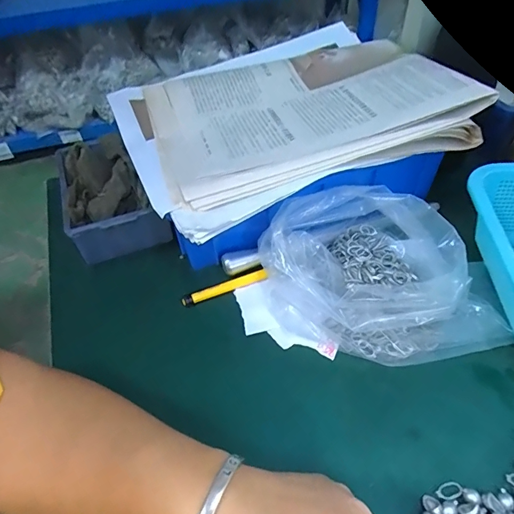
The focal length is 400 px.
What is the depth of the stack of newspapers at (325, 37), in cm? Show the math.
Endpoints: (179, 231), (477, 128)
Actual size ≈ 30.6 cm
Apparent size = √((477 − 179)² + (231 − 128)²) = 315 px
Depth = focal length × actual size / apparent size = 400 × 30.6 / 315 = 38.9 cm
